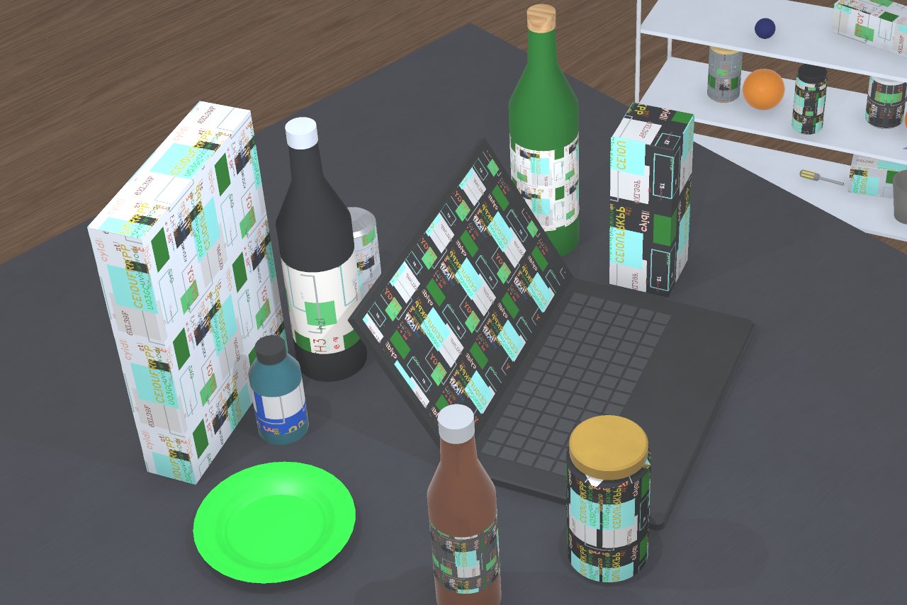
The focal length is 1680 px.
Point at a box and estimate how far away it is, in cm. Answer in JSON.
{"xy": [190, 287], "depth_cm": 157.4}
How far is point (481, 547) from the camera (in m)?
1.463
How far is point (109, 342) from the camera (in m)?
1.845
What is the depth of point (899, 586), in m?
1.528
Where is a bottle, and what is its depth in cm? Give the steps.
Location: (463, 517)
Endpoints: (428, 507), (496, 503)
Size in pixels = sqrt((496 - 428)^2 + (507 - 503)^2) = 68 px
Actual size ≈ 5.9 cm
Depth = focal length * actual size / size in pixels = 1680 * 5.9 / 68 = 145.8 cm
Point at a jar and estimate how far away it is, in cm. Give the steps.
Location: (608, 498)
Endpoints: (567, 498), (649, 498)
Size in pixels = 649 - 567 = 82 px
Actual size ≈ 7.3 cm
Depth = focal length * actual size / size in pixels = 1680 * 7.3 / 82 = 149.6 cm
